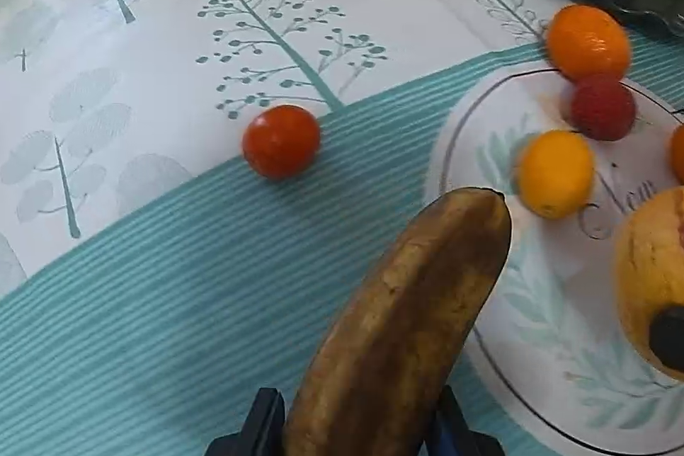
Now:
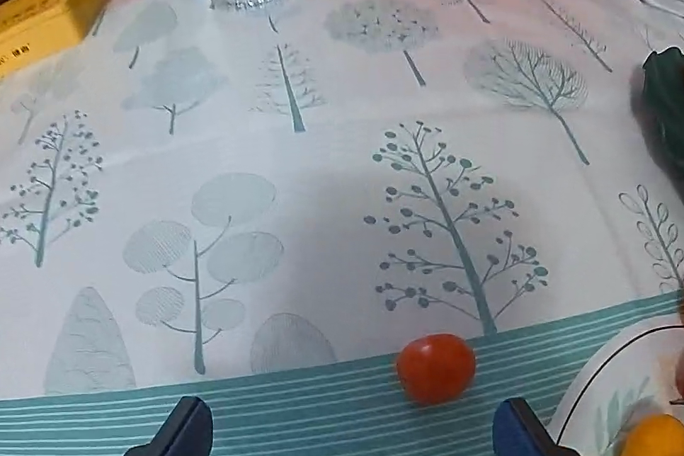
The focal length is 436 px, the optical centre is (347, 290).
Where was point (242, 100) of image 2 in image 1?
[79, 20]
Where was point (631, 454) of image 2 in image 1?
[531, 180]
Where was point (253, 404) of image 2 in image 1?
[126, 244]
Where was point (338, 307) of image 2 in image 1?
[185, 133]
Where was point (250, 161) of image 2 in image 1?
[91, 59]
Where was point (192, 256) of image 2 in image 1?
[55, 149]
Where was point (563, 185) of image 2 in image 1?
out of view
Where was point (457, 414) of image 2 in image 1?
[323, 185]
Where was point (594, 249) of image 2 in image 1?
[431, 23]
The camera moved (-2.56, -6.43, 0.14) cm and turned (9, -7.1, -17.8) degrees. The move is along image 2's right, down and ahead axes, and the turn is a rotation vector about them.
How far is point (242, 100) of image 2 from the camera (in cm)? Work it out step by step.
Same point in image 1: (79, 20)
Lens distortion: too large to triangulate
Depth by eye ≈ 24.8 cm
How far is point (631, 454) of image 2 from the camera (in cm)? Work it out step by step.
Same point in image 1: (531, 180)
Lens distortion: too large to triangulate
Depth by eye ≈ 14.5 cm
